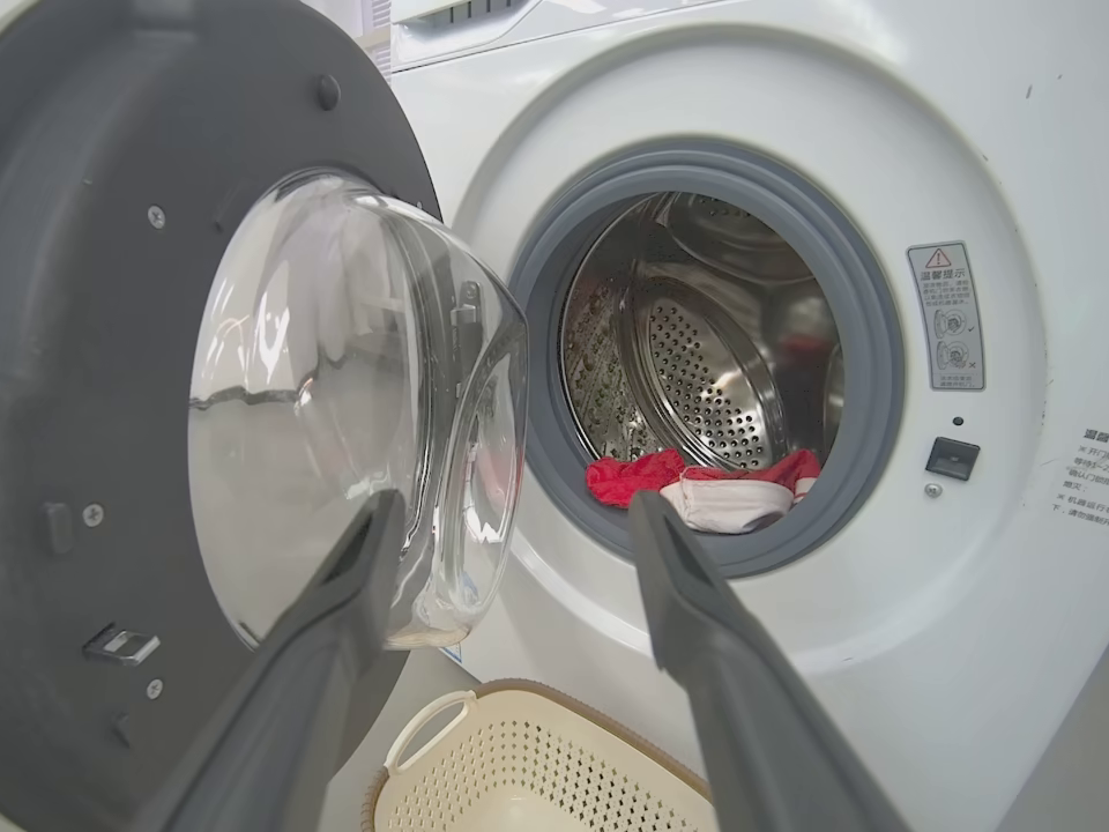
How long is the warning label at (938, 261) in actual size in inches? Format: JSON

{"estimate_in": 3.2}

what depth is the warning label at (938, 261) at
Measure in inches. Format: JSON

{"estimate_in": 11.7}

